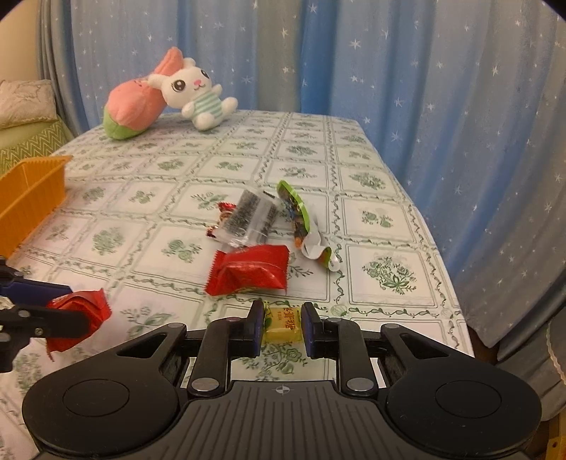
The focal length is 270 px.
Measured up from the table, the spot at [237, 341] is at 9.3 cm.
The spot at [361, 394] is 11.5 cm above the table.
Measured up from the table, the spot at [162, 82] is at 11.6 cm.
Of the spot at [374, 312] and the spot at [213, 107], the spot at [374, 312] is lower.
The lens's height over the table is 17.7 cm.
